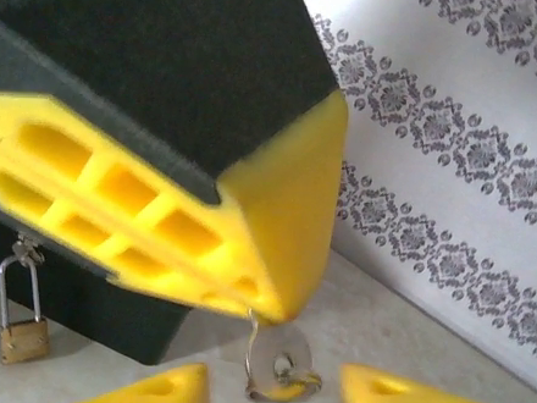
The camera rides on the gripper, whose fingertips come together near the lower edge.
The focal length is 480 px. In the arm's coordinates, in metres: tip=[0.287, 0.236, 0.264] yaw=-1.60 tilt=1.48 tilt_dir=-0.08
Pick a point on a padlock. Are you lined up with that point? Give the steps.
Padlock: at (23, 338)
Spot straight below the gripper: below the image
Gap right in the image ≈ -0.078 m
Gap up in the image ≈ 0.171 m
Image right, in the arm's axes = (cos(yaw), sin(yaw)) = (cos(-1.60), sin(-1.60)) = (-0.029, -1.000)
Image up, in the arm's axes = (-sin(yaw), cos(yaw)) = (1.000, -0.029)
Move = gap right · image right + gap up · image up = -0.078 · (-0.029, -1.000) + 0.171 · (1.000, -0.029) = (0.173, 0.073) m
Target = tip + move = (0.287, 0.236) + (0.173, 0.073) = (0.460, 0.309) m
Distance to move = √(0.173² + 0.073²) = 0.188 m
Lined up (within 0.02 m)? 0.188 ≥ 0.02, so no
